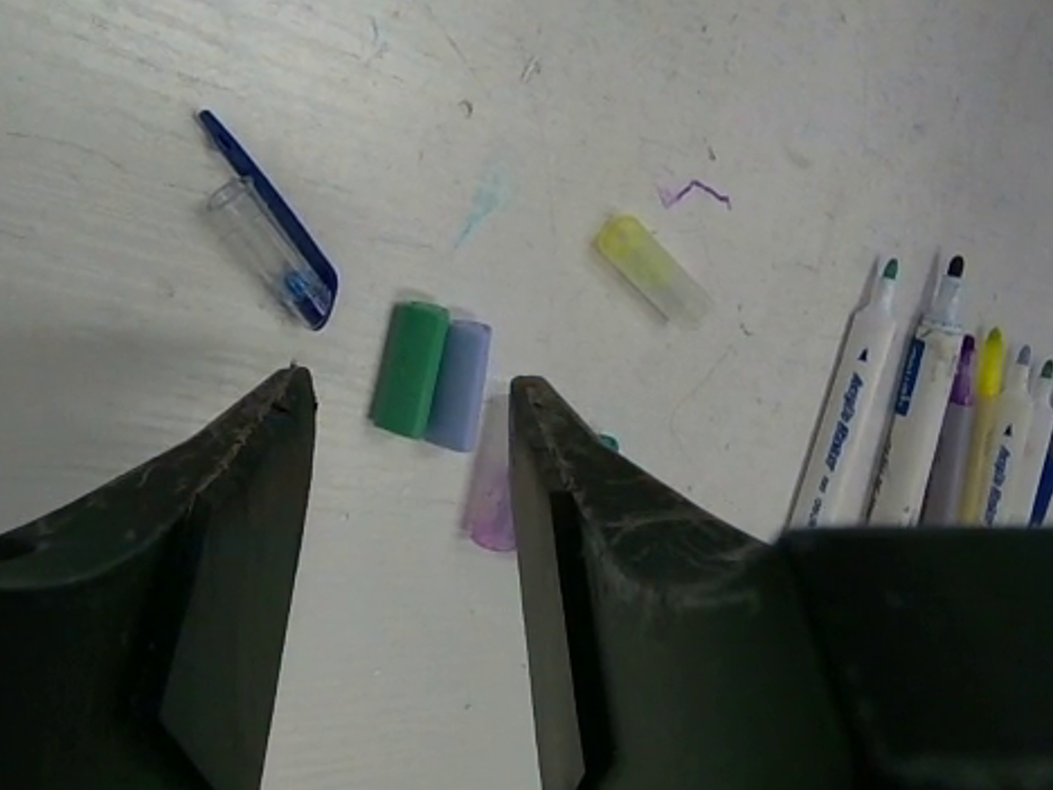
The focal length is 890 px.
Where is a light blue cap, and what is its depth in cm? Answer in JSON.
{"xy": [457, 388], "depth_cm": 21.1}
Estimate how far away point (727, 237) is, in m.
0.26
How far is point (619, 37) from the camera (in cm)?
22.4
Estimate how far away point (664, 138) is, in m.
0.24
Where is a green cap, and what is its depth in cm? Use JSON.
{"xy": [408, 367], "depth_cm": 20.5}
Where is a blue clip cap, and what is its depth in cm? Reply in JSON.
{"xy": [266, 219], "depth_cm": 18.5}
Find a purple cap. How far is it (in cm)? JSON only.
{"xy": [489, 507], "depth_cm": 22.8}
